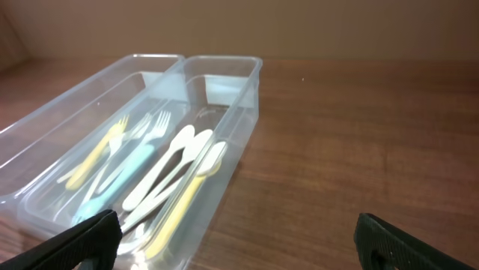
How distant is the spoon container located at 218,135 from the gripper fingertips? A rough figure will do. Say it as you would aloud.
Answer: Sixteen centimetres
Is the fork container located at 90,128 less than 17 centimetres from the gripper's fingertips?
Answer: No
